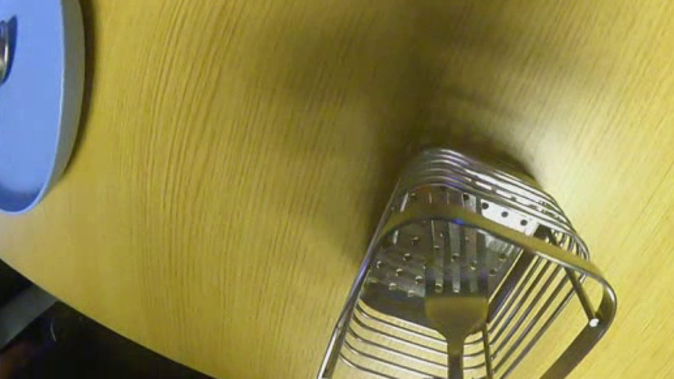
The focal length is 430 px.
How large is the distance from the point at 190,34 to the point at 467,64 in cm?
15.0

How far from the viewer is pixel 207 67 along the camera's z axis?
8.63 inches

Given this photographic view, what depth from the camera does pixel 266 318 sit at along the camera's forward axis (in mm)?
268

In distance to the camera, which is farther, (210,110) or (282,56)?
(210,110)

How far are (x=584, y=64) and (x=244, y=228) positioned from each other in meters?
0.206

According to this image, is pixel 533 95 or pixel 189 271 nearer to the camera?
pixel 533 95

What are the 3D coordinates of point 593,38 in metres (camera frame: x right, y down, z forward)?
(0.112, -0.085, 0.161)

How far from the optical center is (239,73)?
8.49 inches

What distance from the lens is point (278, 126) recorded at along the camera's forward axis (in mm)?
220

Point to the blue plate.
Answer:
[41, 86]

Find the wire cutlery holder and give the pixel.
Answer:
[466,281]

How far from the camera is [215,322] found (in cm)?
28.4

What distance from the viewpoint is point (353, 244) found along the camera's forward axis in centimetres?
23.1

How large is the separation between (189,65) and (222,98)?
31 millimetres

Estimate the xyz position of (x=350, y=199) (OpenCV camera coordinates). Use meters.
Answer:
(0.007, 0.006, 0.222)

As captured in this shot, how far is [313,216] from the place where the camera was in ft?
0.759

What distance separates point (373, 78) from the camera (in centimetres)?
19.7

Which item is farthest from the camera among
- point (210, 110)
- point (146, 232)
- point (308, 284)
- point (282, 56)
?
point (146, 232)

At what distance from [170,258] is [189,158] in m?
0.083
